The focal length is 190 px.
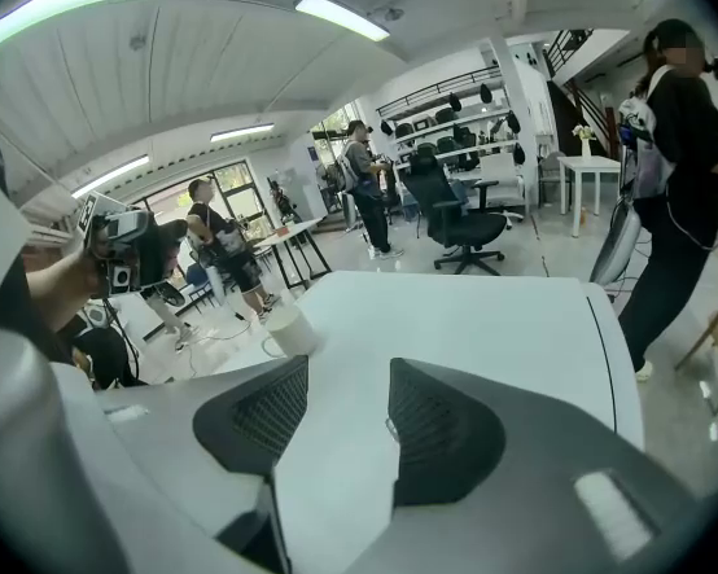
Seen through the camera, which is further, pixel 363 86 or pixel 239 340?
pixel 363 86

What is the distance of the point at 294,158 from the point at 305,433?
5.853 m

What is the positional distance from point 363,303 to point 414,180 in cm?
137.5

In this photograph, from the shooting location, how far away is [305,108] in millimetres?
2775

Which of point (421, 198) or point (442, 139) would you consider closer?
point (421, 198)

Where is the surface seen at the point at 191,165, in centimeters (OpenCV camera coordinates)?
(-364.0, -254.7, 293.2)

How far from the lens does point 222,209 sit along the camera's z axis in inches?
158.12

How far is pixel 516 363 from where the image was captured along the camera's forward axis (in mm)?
252

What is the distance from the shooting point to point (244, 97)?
1794 mm

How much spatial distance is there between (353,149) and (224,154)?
3.876 meters

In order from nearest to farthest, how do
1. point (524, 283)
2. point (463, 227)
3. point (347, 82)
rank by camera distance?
1. point (524, 283)
2. point (463, 227)
3. point (347, 82)

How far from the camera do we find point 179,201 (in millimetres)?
3211

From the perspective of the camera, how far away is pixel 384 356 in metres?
0.355

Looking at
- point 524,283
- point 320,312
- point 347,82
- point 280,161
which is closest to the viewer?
point 524,283

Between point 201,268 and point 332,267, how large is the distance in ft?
8.694

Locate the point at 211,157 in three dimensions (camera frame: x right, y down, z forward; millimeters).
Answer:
(-3352, -2873, 3222)

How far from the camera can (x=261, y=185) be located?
4.345 metres

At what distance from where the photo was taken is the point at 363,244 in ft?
10.313

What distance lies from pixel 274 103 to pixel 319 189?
3160 mm

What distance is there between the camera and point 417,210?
244.3 cm

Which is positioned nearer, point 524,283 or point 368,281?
point 524,283

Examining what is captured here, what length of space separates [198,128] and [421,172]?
3599 millimetres

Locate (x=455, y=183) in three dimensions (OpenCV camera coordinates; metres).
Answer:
(1.241, -1.285, 2.152)
